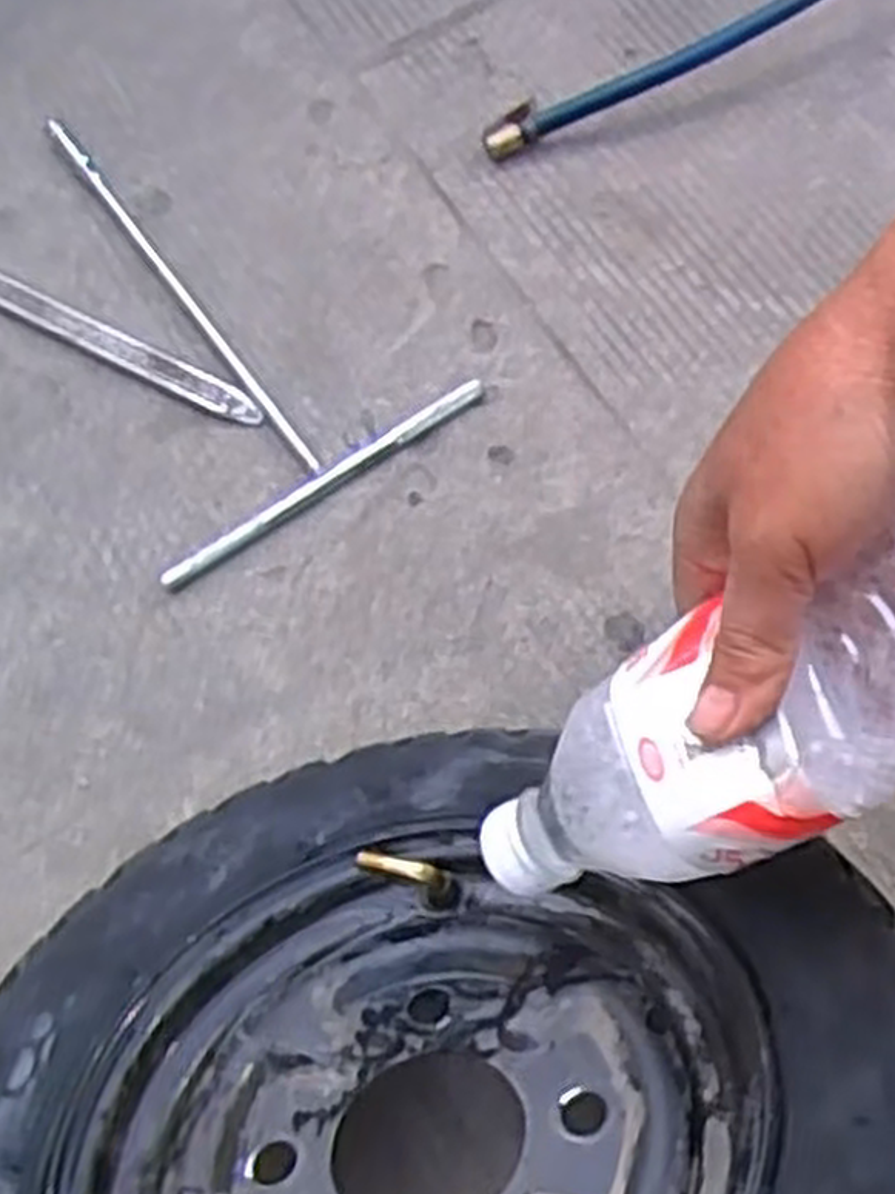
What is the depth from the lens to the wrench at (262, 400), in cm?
61.5
